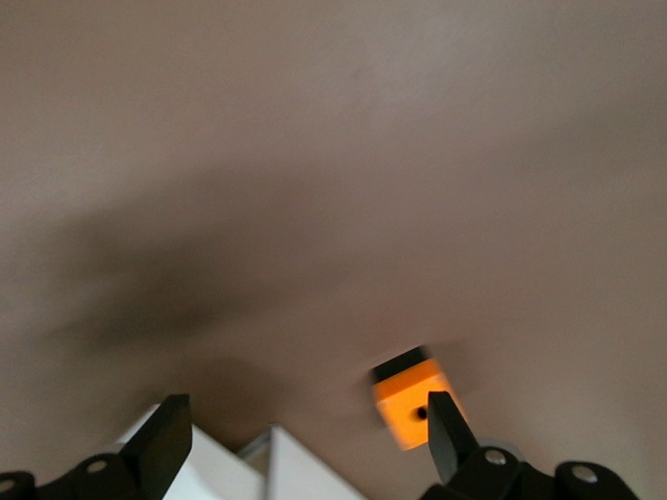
[request] Is the orange box @ (x=412, y=400) beyond where the jaws end up after a 60 cm advance along their pointing direction? True or false?
[reply] false
[request] What lateral and vertical jog brings the TCP onto the line toward the orange box @ (x=412, y=400)? Answer in a sentence.
[reply] Lining the jaws up with the orange box @ (x=412, y=400) requires a translation of 9.7 cm right and 13.6 cm down.
